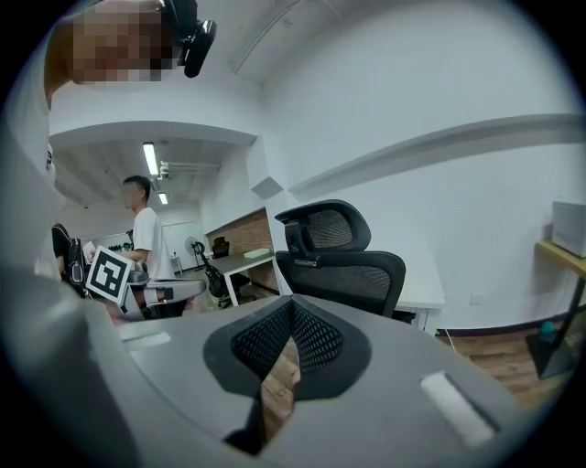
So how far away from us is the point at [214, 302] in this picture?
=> 2151 millimeters.
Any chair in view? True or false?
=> True.
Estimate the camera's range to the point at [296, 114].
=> 1132 millimeters.
